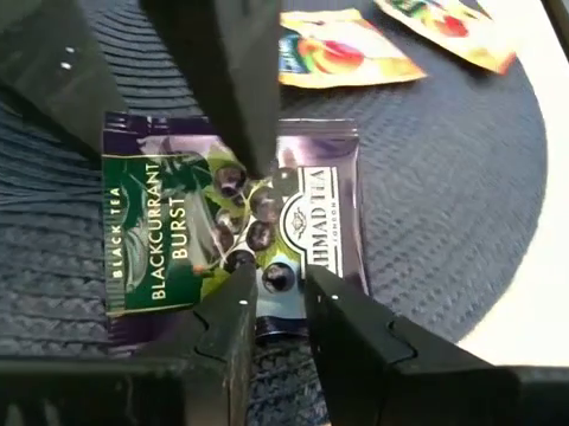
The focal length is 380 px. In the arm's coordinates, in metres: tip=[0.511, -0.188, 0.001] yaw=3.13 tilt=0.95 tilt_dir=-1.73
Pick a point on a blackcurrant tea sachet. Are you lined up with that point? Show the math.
Blackcurrant tea sachet: pixel (208, 225)
Going straight down, the gripper lands at: (269, 283)
Offset right in the image: about -0.020 m
Offset up in the image: about 0.010 m
Image right, in the arm's axes = (cos(yaw), sin(yaw)) = (cos(3.13), sin(3.13)) = (-1.000, 0.012)
Image up, in the arm's axes = (-sin(yaw), cos(yaw)) = (-0.012, -1.000)
Move = offset right * image right + offset up * image up = -0.020 * (-1.000, 0.012) + 0.010 * (-0.012, -1.000) = (0.020, -0.010) m
Target = tip + move = (0.511, -0.188) + (0.020, -0.010) = (0.531, -0.198) m
Length of the move = sqrt(0.020^2 + (-0.010)^2) = 0.022 m
Lined up (within 0.02 m)? 0.022 >= 0.02, so no
